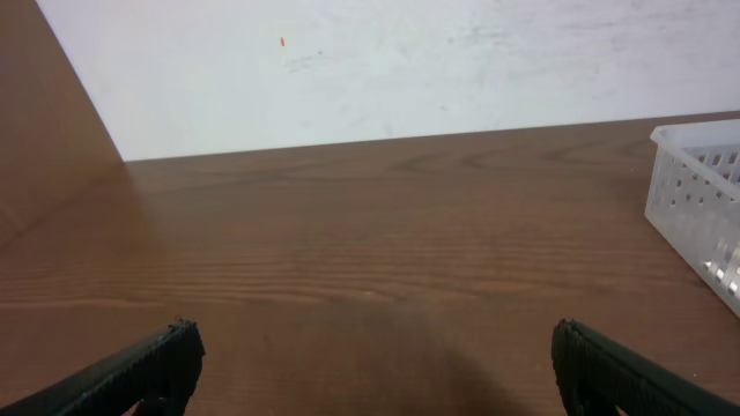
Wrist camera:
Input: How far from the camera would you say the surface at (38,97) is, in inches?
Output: 21.3
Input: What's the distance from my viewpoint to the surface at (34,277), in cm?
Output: 42.0
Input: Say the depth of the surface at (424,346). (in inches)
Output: 11.1
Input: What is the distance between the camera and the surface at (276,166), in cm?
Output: 58.7
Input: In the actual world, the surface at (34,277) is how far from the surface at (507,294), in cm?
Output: 50.6
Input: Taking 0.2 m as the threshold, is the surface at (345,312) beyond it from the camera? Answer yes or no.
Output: Yes
